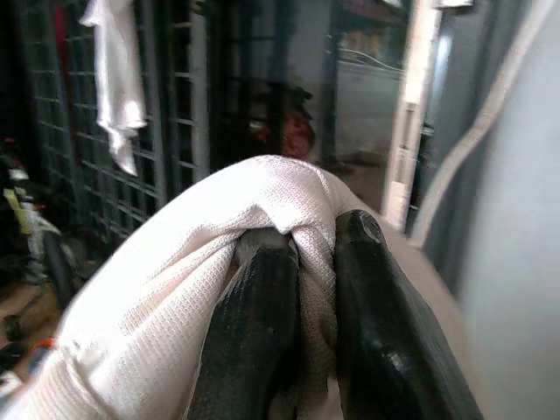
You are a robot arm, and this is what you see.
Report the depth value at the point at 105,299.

85 millimetres

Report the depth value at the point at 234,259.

83 millimetres

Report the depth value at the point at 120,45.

1004 millimetres

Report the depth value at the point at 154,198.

1178 millimetres

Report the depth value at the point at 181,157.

1059 millimetres

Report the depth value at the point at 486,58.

480 millimetres

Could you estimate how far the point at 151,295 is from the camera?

80 millimetres

